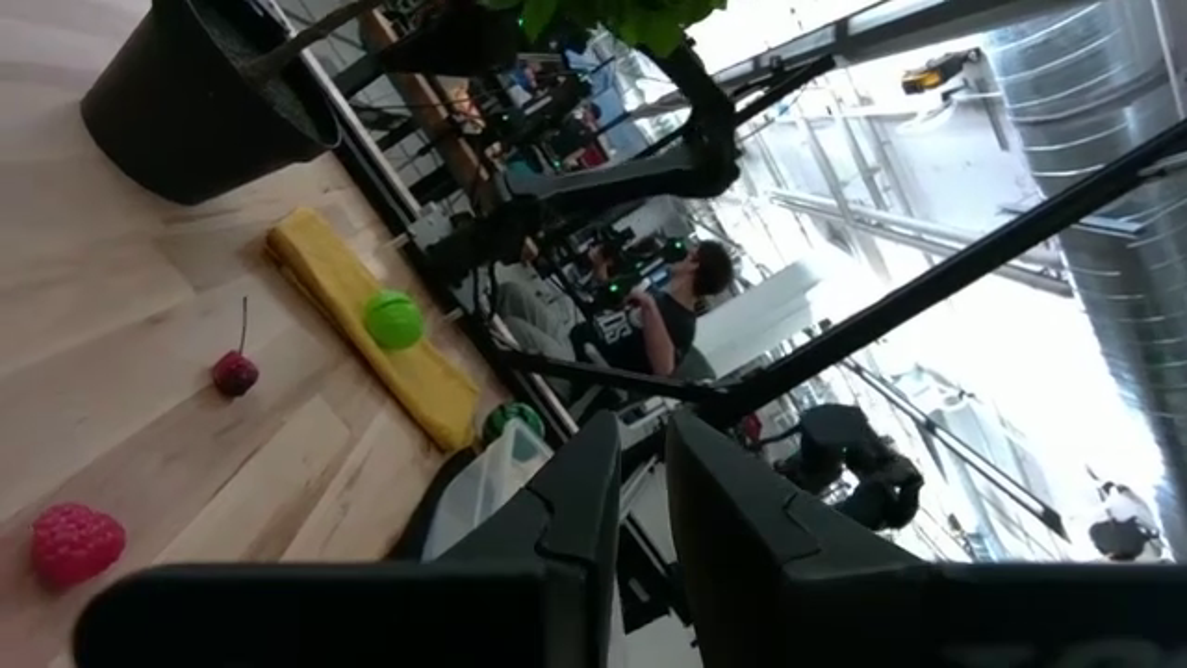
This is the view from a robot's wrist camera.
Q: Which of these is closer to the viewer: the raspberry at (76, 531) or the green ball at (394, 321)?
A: raspberry
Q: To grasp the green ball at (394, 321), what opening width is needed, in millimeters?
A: 52
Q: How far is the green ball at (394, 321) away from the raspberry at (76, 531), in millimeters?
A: 309
